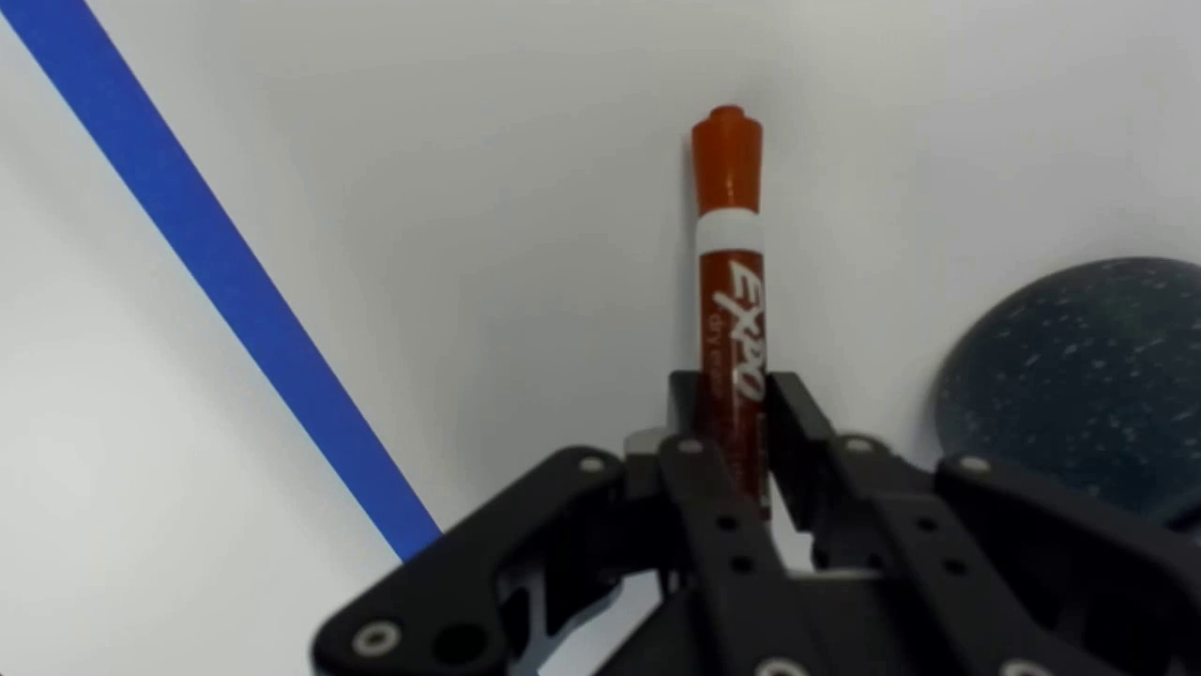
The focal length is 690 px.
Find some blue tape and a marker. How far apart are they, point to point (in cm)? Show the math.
Blue tape: at (251, 301), depth ~ 21.8 cm
Marker: at (727, 137), depth ~ 16.4 cm
Offset in the image plane ~ 14.5 cm
Depth offset = 21.8 - 16.4 = 5.4 cm
Distance = sqrt(offset in the image plane**2 + depth offset**2) = sqrt(14.5**2 + 5.4**2) = 15.5 cm
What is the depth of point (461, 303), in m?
0.21
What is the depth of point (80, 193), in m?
0.20
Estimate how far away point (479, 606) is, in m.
0.09
